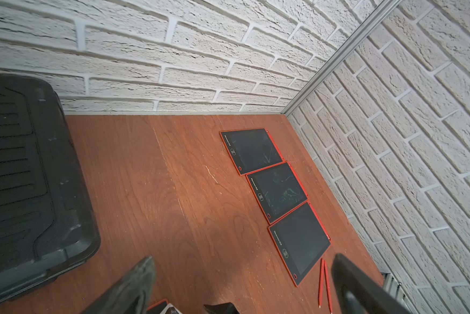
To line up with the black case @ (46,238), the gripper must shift left.
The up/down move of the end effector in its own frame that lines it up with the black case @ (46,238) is 8 cm down.
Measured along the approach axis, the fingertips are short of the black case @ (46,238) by 8 cm.
